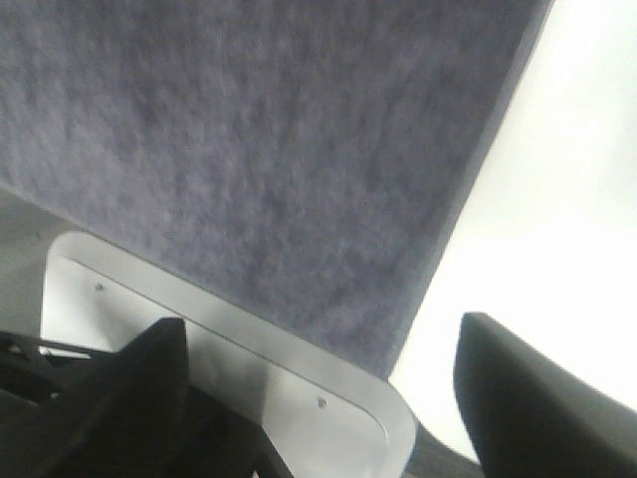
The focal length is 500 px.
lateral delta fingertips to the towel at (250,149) Left by 0.033 metres.
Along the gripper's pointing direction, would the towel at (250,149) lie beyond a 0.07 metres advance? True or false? True.
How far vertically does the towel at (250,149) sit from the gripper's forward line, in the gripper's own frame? Up by 0.014 metres.
